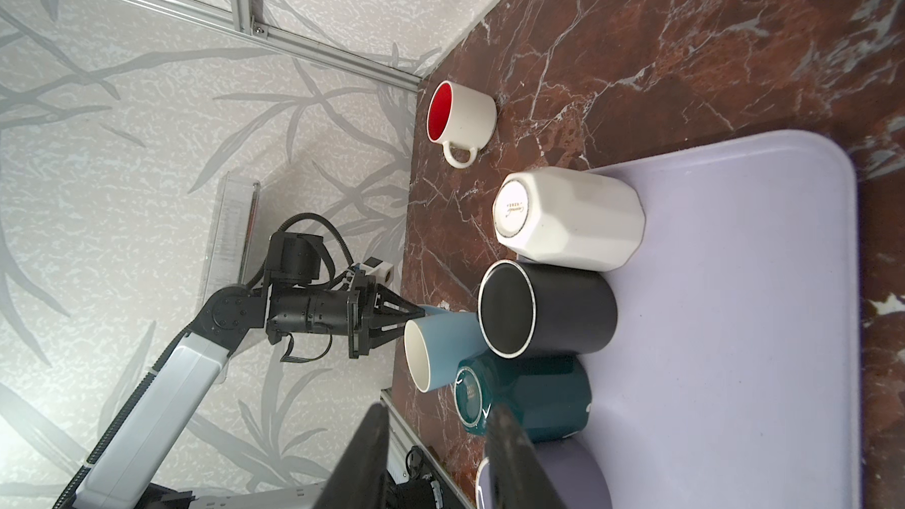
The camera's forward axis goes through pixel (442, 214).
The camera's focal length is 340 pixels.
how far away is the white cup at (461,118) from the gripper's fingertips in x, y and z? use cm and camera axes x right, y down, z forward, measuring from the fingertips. 4.1, -19.0, 39.3
